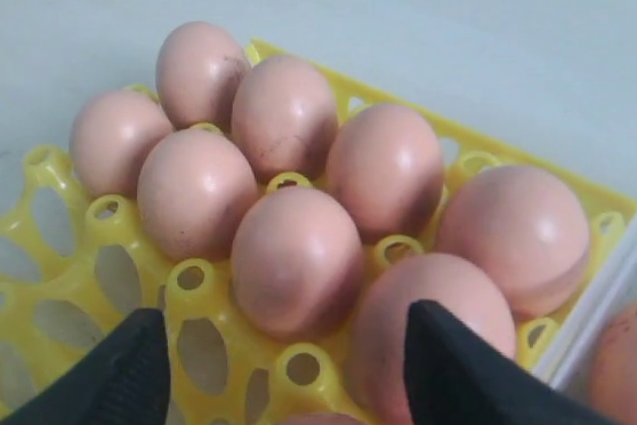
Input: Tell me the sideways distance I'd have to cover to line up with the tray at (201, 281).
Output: 2.6 centimetres to the left
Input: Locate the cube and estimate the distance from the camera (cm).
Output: I don't see the cube anywhere in the frame.
